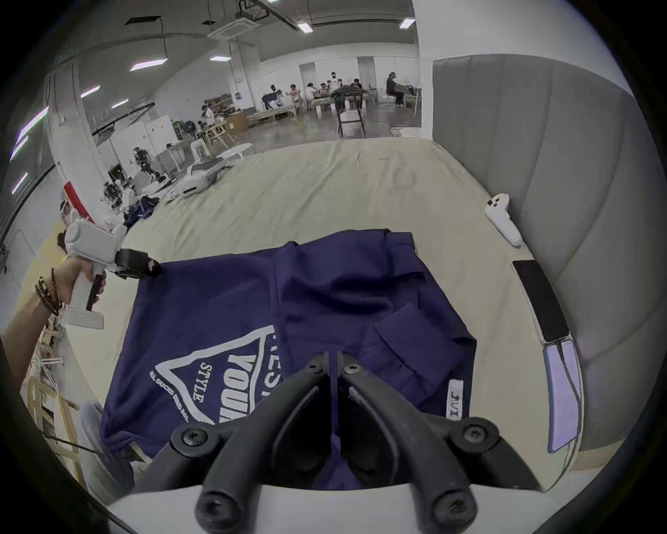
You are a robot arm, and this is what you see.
**Find out if point (349, 135) is farther than 5 m from the camera**
no

**Find out if point (199, 149) is farther than 1.4 m from the camera**
yes

**Find out if point (334, 328) is farther than 0.4 m from the camera**
no

**Find out if point (238, 167) is farther than 0.3 m from the camera**
yes

**Find out if point (335, 209) is farther than 0.3 m from the camera**
yes

